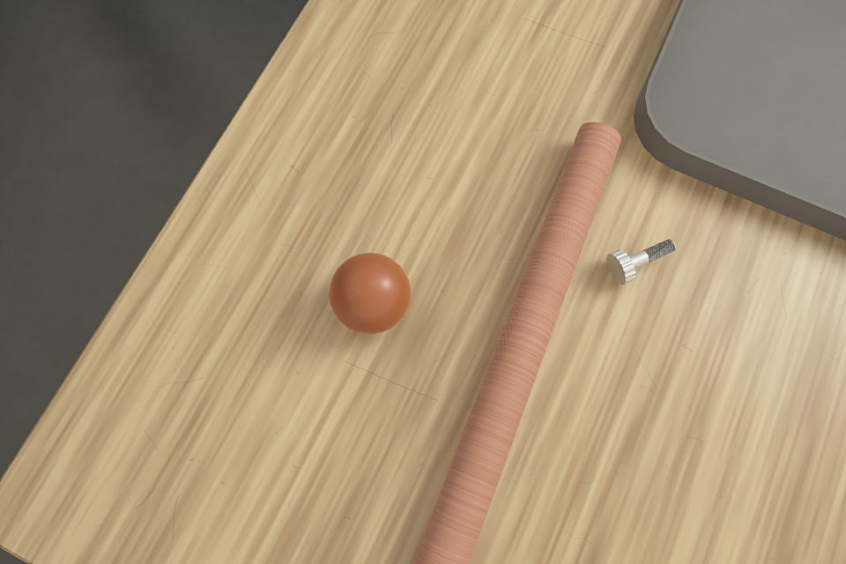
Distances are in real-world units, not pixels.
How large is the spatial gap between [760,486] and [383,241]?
238 millimetres

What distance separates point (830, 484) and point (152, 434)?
35.3 cm

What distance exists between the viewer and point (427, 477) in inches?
12.84

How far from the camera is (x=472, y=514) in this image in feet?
0.978

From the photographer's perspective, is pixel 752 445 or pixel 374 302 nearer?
pixel 374 302

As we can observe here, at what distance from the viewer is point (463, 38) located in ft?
1.313

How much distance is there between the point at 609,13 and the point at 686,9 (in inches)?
1.91

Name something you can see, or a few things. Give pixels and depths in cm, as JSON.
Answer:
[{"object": "ball", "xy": [369, 293], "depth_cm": 31.0}]

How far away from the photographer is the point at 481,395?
0.319 metres

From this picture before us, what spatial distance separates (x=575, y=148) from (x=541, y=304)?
0.096 m

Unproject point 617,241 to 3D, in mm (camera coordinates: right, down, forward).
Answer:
(112, -23, 363)

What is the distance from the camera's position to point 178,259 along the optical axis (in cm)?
35.8

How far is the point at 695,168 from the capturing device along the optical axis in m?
0.365

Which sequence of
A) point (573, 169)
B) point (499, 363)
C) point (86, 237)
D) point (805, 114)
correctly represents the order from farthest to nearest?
point (86, 237) → point (805, 114) → point (573, 169) → point (499, 363)

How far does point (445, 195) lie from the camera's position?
0.370 metres

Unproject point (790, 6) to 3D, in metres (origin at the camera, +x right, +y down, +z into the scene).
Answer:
(0.235, -0.177, 0.405)

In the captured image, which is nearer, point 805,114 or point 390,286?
point 390,286

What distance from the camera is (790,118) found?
0.382 m
